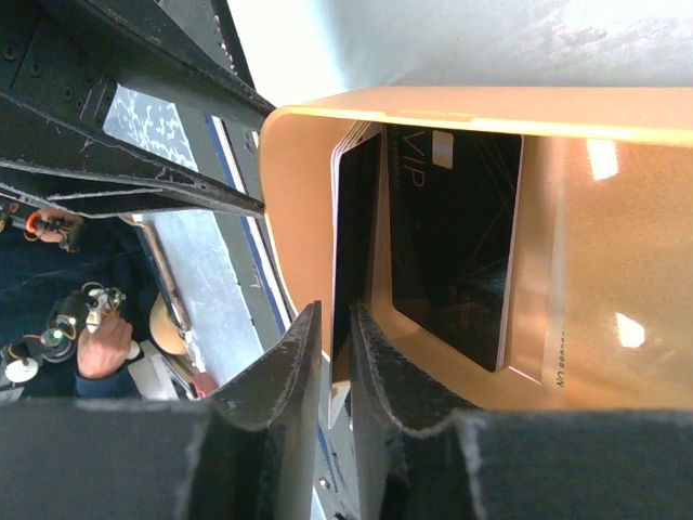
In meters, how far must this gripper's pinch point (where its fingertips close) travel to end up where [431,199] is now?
0.051

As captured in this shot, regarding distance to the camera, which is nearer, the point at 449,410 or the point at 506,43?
the point at 449,410

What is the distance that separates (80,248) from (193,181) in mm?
1043

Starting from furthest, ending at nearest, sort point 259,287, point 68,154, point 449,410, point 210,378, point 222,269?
point 210,378, point 222,269, point 259,287, point 68,154, point 449,410

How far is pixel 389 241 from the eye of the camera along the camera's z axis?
0.616ft

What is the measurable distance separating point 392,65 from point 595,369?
0.117m

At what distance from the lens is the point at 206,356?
2.148 ft

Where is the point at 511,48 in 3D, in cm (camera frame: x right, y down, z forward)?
(4.4, -5.7, 12.5)

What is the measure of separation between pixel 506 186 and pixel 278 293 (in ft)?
0.732

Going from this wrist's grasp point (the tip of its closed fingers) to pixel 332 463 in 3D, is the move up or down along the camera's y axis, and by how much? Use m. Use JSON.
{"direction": "down", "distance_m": 0.143}

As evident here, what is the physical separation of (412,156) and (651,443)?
0.138 meters

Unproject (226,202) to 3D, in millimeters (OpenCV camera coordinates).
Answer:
(-45, -22, 175)

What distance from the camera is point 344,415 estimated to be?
0.312 metres

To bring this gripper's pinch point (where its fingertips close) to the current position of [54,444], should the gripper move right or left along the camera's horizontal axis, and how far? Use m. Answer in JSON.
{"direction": "left", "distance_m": 0.016}

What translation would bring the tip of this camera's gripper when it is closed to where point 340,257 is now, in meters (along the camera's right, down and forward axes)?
(0.002, -0.018, 0.004)

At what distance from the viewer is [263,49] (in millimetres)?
229

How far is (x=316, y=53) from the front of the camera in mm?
195

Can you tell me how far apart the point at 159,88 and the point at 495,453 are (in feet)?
0.633

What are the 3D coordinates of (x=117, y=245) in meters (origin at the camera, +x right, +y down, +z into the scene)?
(-0.531, -0.034, 1.070)

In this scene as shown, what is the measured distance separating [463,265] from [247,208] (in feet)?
0.276

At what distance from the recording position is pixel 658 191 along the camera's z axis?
10.3cm

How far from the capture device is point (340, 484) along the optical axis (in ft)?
1.209

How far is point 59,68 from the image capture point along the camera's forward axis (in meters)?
0.164

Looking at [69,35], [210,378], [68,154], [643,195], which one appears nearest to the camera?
[643,195]

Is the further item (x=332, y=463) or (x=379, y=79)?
(x=332, y=463)

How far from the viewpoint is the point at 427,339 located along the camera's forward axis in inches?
7.31

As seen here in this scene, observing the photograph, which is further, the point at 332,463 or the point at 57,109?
the point at 332,463
